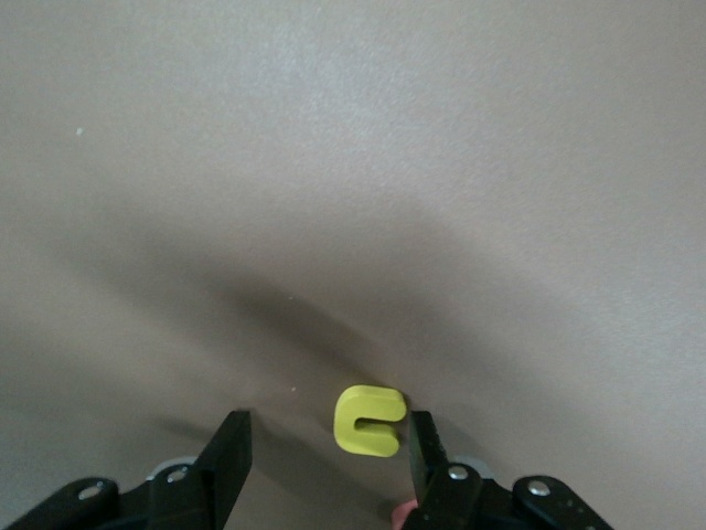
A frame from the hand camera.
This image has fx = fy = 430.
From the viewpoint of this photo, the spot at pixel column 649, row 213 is 15 cm away.
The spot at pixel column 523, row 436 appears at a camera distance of 16 cm.
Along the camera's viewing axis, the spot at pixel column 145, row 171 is 14 cm out.
